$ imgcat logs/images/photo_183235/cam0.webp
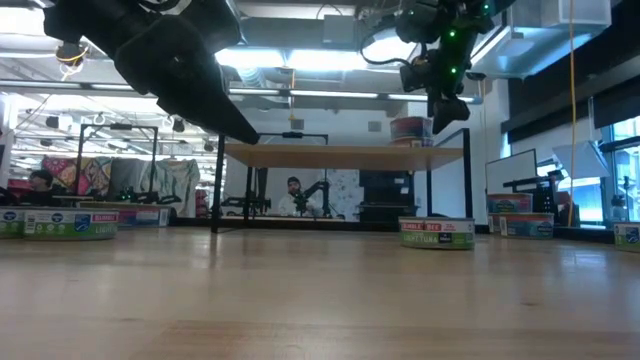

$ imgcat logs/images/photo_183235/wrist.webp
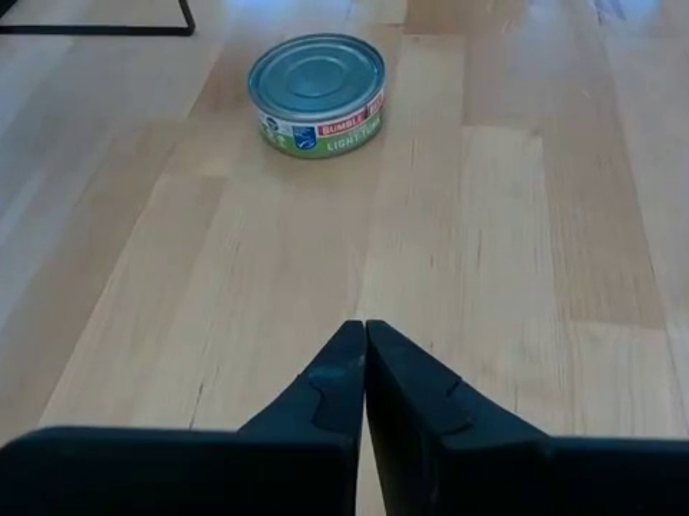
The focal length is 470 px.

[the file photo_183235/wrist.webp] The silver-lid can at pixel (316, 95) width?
8.0 cm
